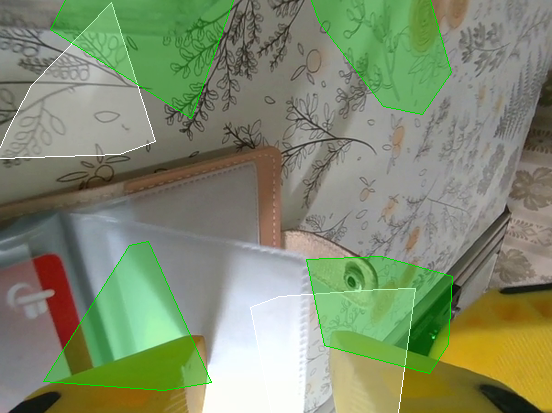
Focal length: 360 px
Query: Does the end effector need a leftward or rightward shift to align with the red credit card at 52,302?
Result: left
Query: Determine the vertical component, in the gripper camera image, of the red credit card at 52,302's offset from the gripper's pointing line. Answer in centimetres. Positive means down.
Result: -1.6
